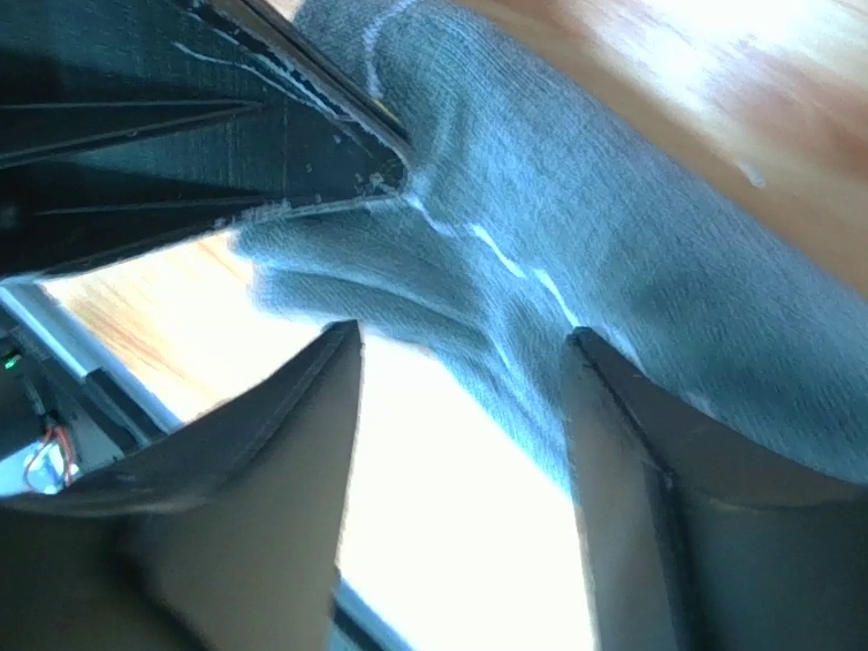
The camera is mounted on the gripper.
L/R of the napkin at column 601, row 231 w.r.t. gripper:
Right.
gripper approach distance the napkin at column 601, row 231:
2.1 cm.
